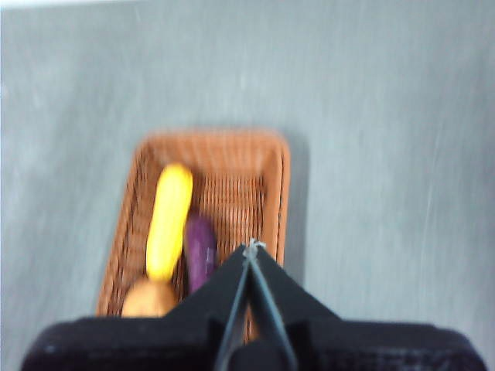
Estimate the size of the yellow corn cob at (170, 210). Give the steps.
Real size ≈ 13.8 cm
Edge pixels: (158, 280), (179, 164)
Size in pixels = √((179 - 158)² + (280 - 164)²) = 118 px
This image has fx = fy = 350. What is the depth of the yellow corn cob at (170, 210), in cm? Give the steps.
Depth = focal length × real size / size in pixels = 350 × 13.8 / 118 = 40.9 cm
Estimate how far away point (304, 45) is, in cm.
53.6
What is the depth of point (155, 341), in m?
0.053
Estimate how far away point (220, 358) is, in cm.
7.1
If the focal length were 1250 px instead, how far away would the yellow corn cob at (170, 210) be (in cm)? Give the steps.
Depth = focal length × real size / size in pixels = 1250 × 13.8 / 118 = 146.2 cm
